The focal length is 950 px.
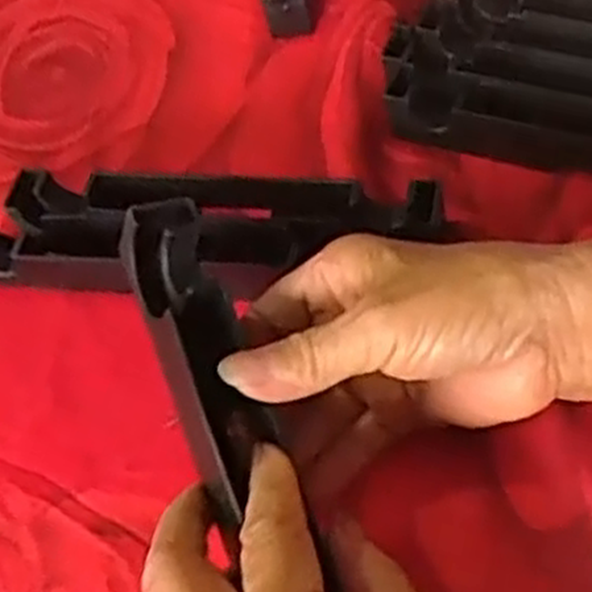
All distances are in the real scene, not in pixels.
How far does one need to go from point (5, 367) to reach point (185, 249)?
0.397 ft

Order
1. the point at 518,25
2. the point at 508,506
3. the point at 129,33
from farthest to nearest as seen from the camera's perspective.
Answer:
the point at 129,33 > the point at 518,25 > the point at 508,506

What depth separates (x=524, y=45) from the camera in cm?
43.8

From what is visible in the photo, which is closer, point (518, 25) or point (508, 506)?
point (508, 506)

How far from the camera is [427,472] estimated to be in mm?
357

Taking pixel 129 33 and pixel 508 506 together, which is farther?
pixel 129 33

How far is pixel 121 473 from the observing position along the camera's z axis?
39.0cm

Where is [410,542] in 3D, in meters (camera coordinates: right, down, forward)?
(0.043, 0.090, 0.350)

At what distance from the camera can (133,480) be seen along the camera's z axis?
0.39 m

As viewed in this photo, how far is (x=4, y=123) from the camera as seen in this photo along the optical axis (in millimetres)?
520

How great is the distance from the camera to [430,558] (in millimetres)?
345

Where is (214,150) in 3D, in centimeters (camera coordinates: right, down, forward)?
(-4.0, -7.3, 48.5)

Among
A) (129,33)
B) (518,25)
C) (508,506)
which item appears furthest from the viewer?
(129,33)

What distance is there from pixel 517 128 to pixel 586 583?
198 millimetres

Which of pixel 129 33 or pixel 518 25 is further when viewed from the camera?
pixel 129 33

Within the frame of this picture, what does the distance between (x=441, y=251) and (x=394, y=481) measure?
0.09 m

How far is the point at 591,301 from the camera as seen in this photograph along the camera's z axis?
1.027 ft

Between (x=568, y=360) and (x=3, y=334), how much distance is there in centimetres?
25.3

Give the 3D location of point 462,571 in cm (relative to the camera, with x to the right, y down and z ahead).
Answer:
(6.0, 9.8, 33.9)

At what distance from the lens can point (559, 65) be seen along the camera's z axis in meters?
0.43

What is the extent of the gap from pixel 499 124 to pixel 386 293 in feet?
0.46

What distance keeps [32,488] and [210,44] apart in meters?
0.26

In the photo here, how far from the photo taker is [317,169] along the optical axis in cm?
46.7
